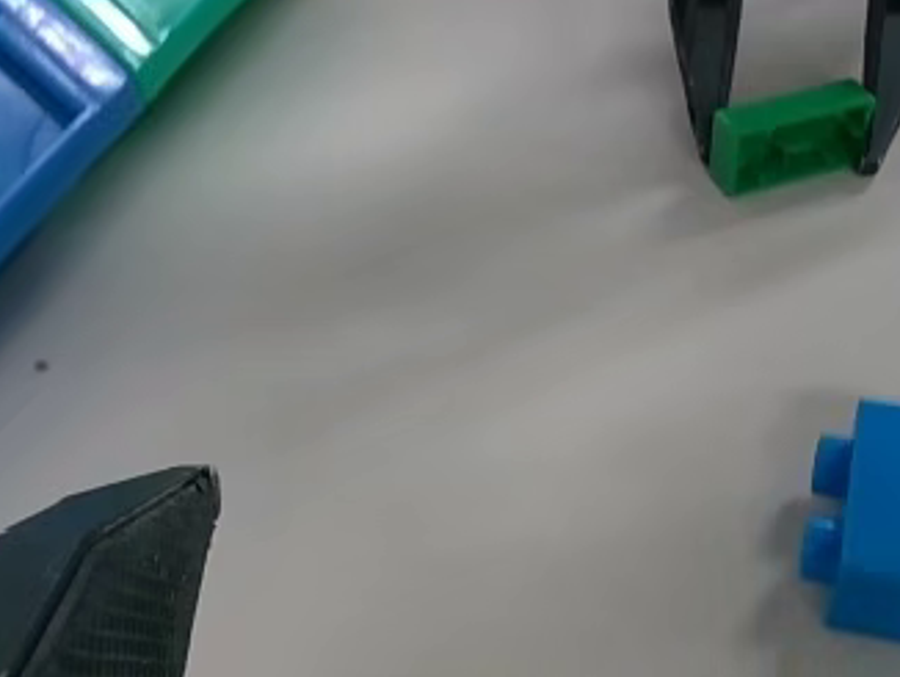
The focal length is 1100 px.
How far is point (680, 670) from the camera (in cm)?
14.9
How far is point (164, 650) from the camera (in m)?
0.09
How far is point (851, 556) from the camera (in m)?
0.15
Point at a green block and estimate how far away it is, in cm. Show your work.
Location: (807, 134)
Endpoints: (710, 156), (871, 119)
Size in pixels = sqrt((871 - 710)**2 + (156 - 119)**2) = 165 px
True size ~ 3.3 cm
Distance = focal length * true size / size in pixels = 1100 * 3.3 / 165 = 22.0 cm
